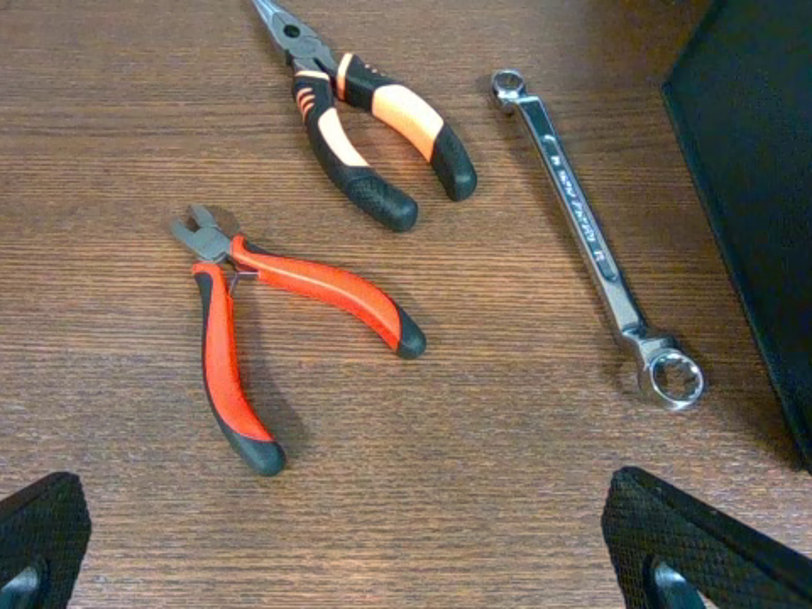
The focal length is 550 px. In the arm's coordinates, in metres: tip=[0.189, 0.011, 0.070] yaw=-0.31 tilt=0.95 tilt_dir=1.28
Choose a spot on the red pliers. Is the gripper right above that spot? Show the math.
Red pliers: pixel (312, 279)
Spot straight below the gripper: (350, 543)
Error right in the image ≈ -0.014 m
Error up in the image ≈ 0.087 m
Image right, in the arm's axes = (cos(yaw), sin(yaw)) = (cos(-0.31), sin(-0.31)) = (0.952, -0.305)
Image up, in the arm's axes = (-sin(yaw), cos(yaw)) = (0.305, 0.952)
Move = error right × image right + error up × image up = -0.014 × (0.952, -0.305) + 0.087 × (0.305, 0.952) = (0.013, 0.087) m
Goal = tip + move = (0.189, 0.011) + (0.013, 0.087) = (0.202, 0.098) m
Length of the move = √(0.013² + 0.087²) = 0.088 m
Lined up (within 0.02 m)? 0.088 ≥ 0.02, so no
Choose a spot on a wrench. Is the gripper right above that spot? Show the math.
Wrench: pixel (665, 366)
Spot straight below the gripper: (350, 543)
Error right in the image ≈ 0.110 m
Error up in the image ≈ 0.057 m
Image right, in the arm's axes = (cos(yaw), sin(yaw)) = (cos(-0.31), sin(-0.31)) = (0.952, -0.305)
Image up, in the arm's axes = (-sin(yaw), cos(yaw)) = (0.305, 0.952)
Move = error right × image right + error up × image up = 0.110 × (0.952, -0.305) + 0.057 × (0.305, 0.952) = (0.122, 0.021) m
Goal = tip + move = (0.189, 0.011) + (0.122, 0.021) = (0.311, 0.032) m
Length of the move = √(0.122² + 0.021²) = 0.124 m
Lined up (within 0.02 m)? 0.124 ≥ 0.02, so no
